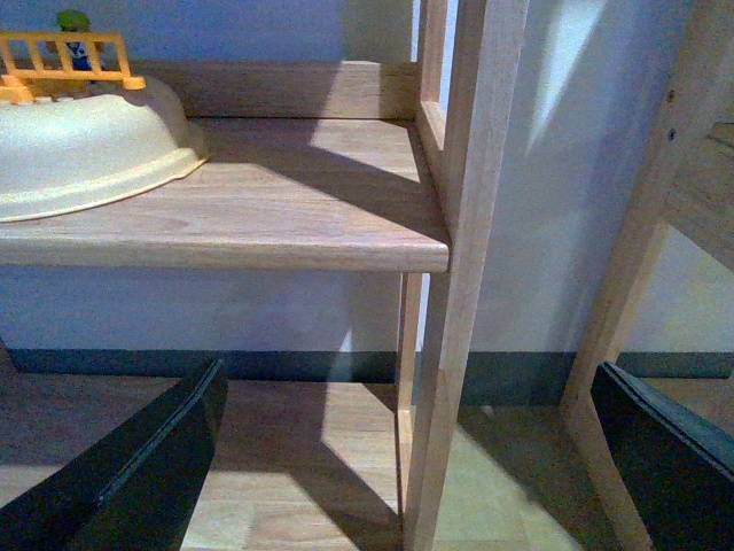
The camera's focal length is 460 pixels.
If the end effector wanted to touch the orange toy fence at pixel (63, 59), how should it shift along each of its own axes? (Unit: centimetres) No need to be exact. left: 20 / up: 5 / forward: 24
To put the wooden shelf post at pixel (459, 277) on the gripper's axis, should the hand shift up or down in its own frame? down
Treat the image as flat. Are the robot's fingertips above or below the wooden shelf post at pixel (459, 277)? below
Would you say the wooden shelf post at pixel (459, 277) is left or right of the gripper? right
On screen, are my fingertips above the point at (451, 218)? no
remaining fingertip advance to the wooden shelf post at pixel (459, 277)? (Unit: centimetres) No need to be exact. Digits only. 14
